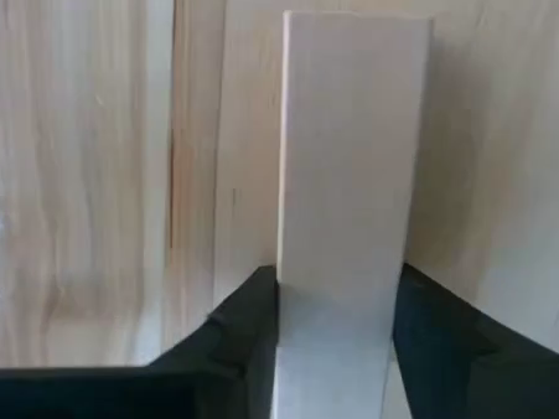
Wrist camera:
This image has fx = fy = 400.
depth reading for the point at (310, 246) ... 3.6 inches
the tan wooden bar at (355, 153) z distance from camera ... 3.4 inches
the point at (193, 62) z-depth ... 3.7 inches
